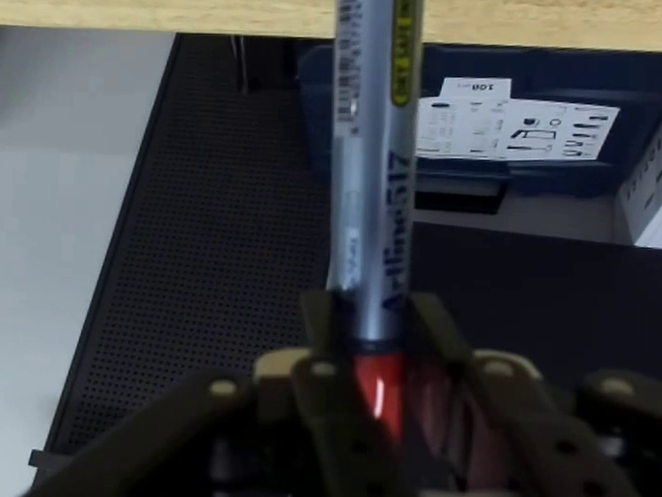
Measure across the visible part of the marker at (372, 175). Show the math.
Physical size ≈ 1.8 cm
Edges: (331, 174), (414, 177)
Size in pixels = √((414 - 331)² + (177 - 174)²) = 83 px
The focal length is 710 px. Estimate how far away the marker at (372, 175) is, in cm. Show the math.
Depth = focal length · physical size / size in pixels = 710 · 1.8 / 83 = 15.4 cm
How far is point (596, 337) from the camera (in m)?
0.794
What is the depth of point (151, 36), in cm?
117.0
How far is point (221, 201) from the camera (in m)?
1.008
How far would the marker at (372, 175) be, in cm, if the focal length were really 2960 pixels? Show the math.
Depth = focal length · physical size / size in pixels = 2960 · 1.8 / 83 = 64.2 cm
